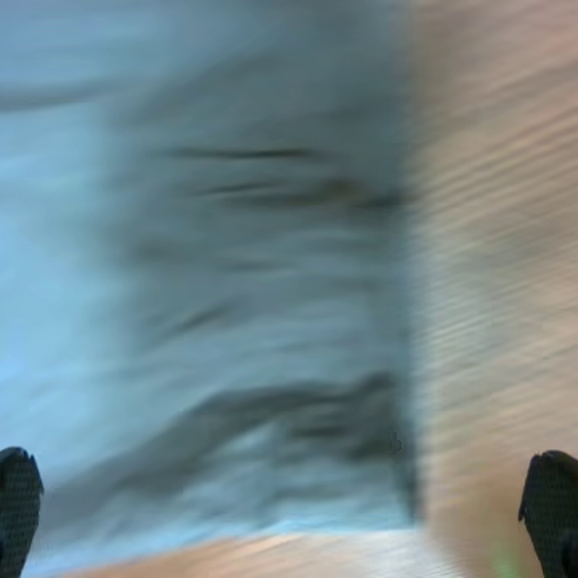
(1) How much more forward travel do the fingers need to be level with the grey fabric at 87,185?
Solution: 9.6 centimetres
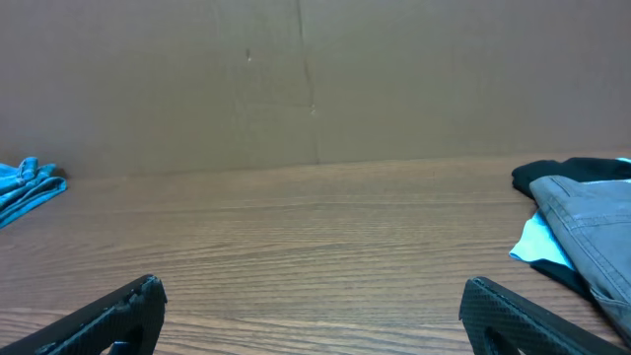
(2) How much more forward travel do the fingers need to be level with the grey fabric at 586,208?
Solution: 21.9 centimetres
